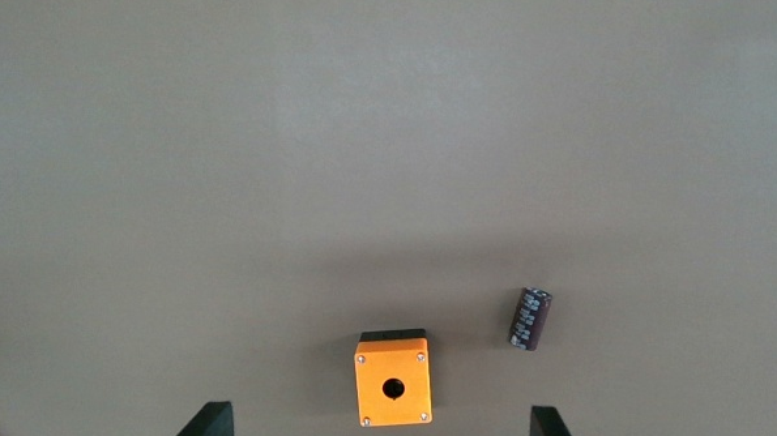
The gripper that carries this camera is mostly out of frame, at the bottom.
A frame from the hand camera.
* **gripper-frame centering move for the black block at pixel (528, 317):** 12.7 cm right, 6.9 cm down
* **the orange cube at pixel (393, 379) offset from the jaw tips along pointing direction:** 32.7 cm
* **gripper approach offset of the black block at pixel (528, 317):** 35.5 cm
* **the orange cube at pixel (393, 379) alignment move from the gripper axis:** 1.2 cm left, 12.3 cm down
